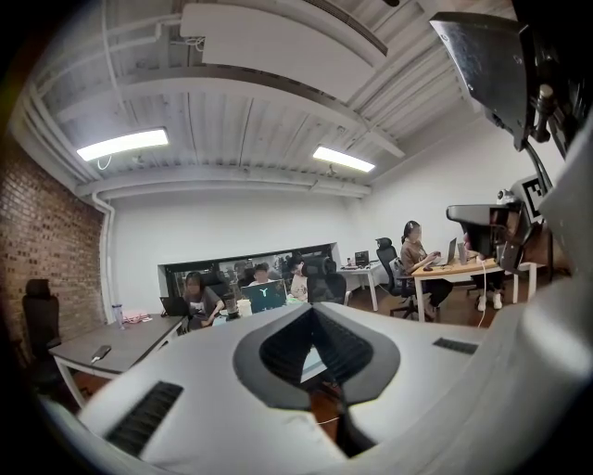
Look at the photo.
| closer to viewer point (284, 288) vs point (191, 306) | point (284, 288) |
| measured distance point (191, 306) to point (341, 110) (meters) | 2.7 |
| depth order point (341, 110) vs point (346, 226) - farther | point (346, 226) |
